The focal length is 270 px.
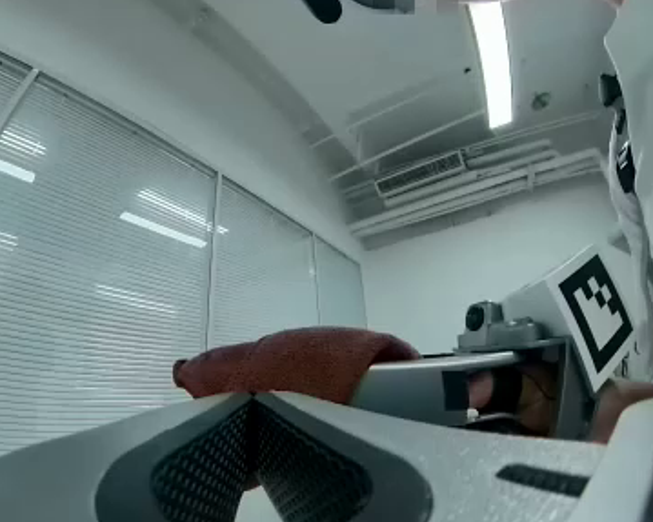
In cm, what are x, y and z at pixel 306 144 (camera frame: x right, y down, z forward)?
(-15.5, -107.5, 243.3)

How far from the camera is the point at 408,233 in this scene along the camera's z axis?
10.032ft

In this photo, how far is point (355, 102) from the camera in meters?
2.058

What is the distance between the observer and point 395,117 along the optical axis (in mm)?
2264

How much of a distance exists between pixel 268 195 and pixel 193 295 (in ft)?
2.839

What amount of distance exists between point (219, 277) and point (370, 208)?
2223mm

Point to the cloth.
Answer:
(297, 357)

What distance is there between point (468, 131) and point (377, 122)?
92.6 cm

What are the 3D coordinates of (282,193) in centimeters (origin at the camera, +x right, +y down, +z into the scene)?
(-28.8, -46.3, 183.3)

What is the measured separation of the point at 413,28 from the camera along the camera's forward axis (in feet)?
5.043

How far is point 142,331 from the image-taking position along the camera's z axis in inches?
31.17

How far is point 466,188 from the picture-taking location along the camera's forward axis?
2.430m

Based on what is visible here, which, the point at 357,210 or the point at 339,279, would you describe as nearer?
the point at 339,279

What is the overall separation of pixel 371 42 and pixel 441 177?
124.4 centimetres

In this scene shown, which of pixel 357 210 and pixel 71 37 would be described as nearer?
pixel 71 37

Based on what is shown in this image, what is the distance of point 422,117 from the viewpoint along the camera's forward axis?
2285mm

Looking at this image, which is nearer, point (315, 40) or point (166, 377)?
point (166, 377)

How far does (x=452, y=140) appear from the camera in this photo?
2559 mm
